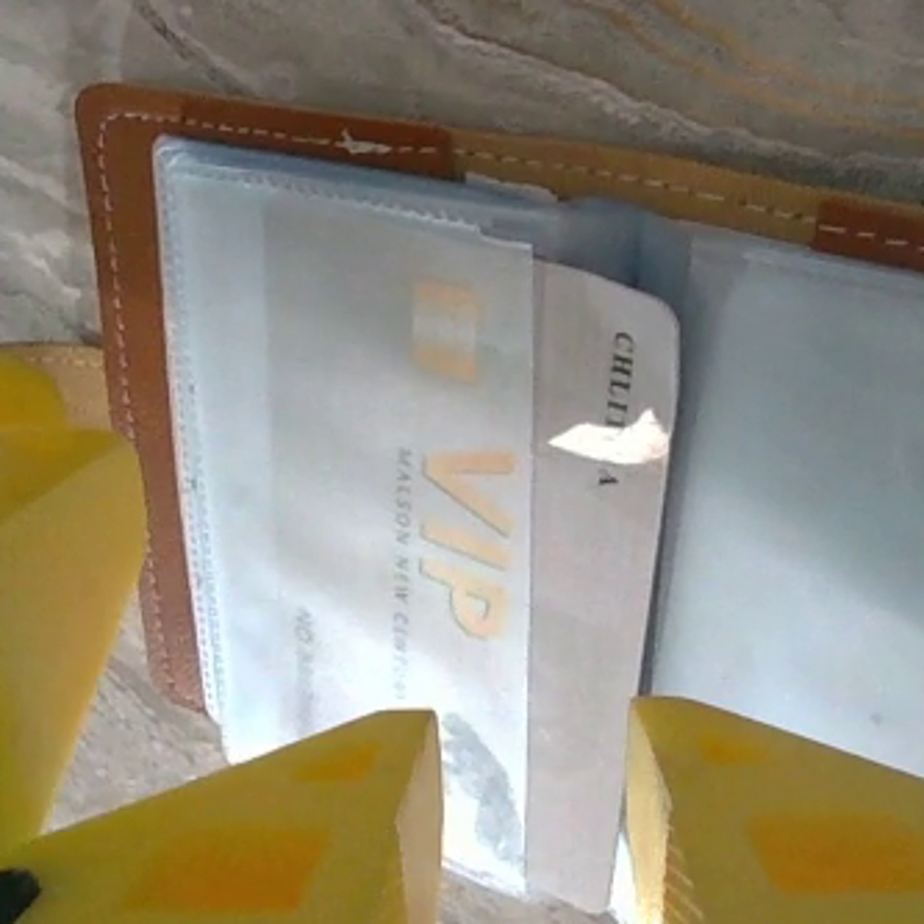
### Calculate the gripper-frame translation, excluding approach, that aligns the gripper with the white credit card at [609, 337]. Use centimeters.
right 0.8, up 2.5

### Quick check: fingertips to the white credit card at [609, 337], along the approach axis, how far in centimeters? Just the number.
3.3

